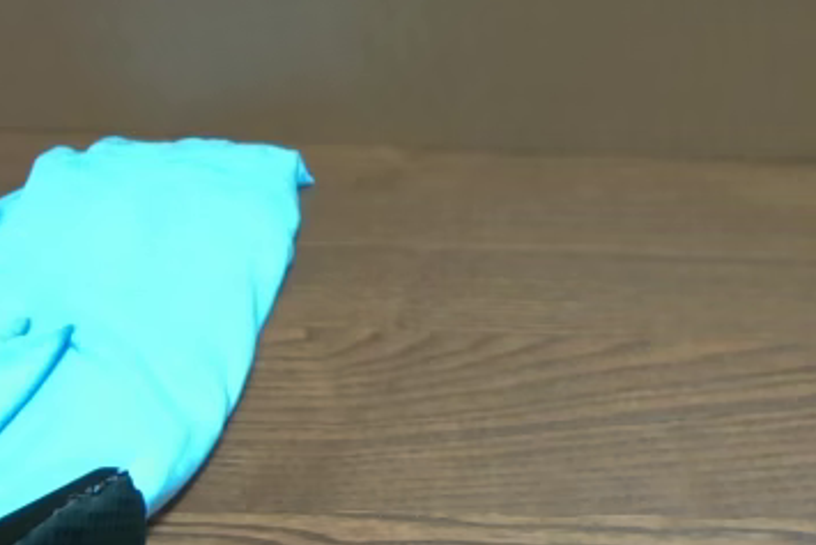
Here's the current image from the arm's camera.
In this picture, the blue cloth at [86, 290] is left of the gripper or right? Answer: Left.
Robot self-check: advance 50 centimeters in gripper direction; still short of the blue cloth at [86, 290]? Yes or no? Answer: No.
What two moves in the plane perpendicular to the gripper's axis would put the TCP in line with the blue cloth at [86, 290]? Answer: 22.1 centimeters left, 12.0 centimeters down.
